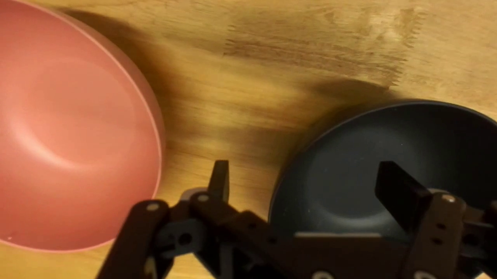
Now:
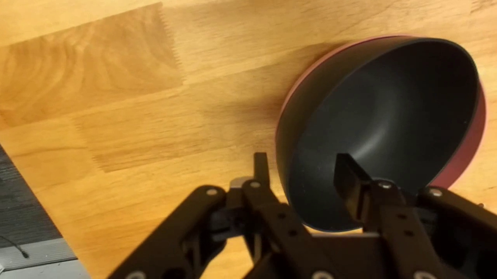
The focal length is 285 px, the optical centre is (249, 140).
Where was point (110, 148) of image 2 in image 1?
out of view
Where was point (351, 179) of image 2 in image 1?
on the gripper
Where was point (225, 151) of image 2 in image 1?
out of view
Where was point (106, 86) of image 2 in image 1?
out of view
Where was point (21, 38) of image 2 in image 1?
out of view
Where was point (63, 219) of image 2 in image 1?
out of view
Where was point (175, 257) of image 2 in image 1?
on the gripper
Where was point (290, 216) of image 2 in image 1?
on the gripper
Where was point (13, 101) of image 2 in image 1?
out of view
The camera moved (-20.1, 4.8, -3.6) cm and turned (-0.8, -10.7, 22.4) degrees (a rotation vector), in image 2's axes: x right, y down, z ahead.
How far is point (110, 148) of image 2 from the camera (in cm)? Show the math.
Match in image 1: out of view, so can't triangulate
Depth by eye: about 31.8 cm
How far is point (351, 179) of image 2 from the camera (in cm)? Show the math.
Match in image 1: it moves with the camera, so can't triangulate
Depth by eye: about 14.3 cm
